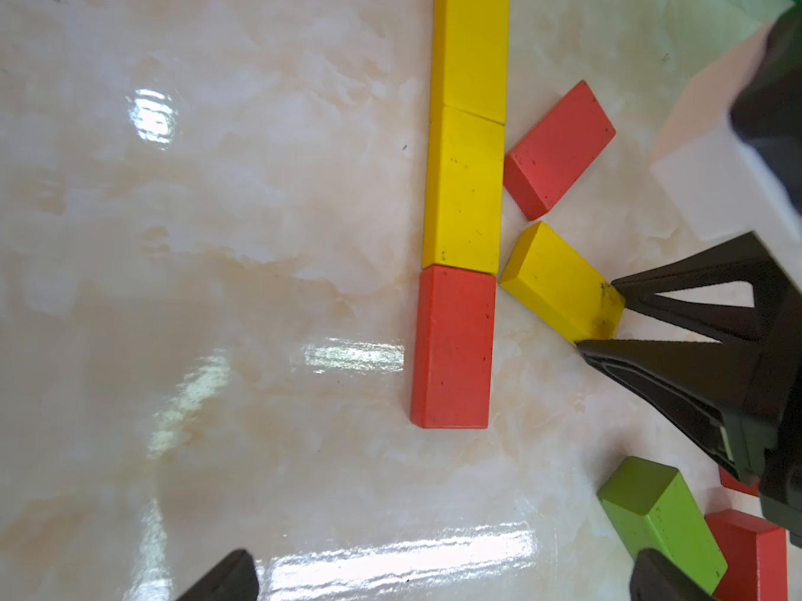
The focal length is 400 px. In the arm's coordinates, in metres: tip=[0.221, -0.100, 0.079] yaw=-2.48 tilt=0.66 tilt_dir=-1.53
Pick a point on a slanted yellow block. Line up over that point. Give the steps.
Slanted yellow block: pixel (551, 280)
Spot straight below the gripper: (377, 488)
Error right in the picture ≈ 0.073 m
Error up in the picture ≈ 0.081 m
Picture right, in the arm's axes = (cos(yaw), sin(yaw)) = (cos(-2.48), sin(-2.48)) = (-0.789, -0.614)
Picture up, in the arm's axes = (-sin(yaw), cos(yaw)) = (0.614, -0.789)
Move = error right × picture right + error up × picture up = 0.073 × (-0.789, -0.614) + 0.081 × (0.614, -0.789) = (-0.008, -0.109) m
Goal = tip + move = (0.221, -0.100) + (-0.008, -0.109) = (0.213, -0.209) m
Distance to move = √((-0.008)² + (-0.109)²) = 0.109 m
Lined up before the move (within 0.02 m)? 0.109 ≥ 0.02, so no
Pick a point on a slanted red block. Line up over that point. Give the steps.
Slanted red block: pixel (752, 588)
Spot straight below the gripper: (377, 488)
Error right in the picture ≈ 0.192 m
Error up in the picture ≈ -0.064 m
Picture right, in the arm's axes = (cos(yaw), sin(yaw)) = (cos(-2.48), sin(-2.48)) = (-0.789, -0.614)
Picture up, in the arm's axes = (-sin(yaw), cos(yaw)) = (0.614, -0.789)
Move = error right × picture right + error up × picture up = 0.192 × (-0.789, -0.614) + (-0.064) × (0.614, -0.789) = (-0.191, -0.067) m
Goal = tip + move = (0.221, -0.100) + (-0.191, -0.067) = (0.030, -0.167) m
Distance to move = √((-0.191)² + (-0.067)²) = 0.202 m
Lined up before the move (within 0.02 m)? 0.202 ≥ 0.02, so no
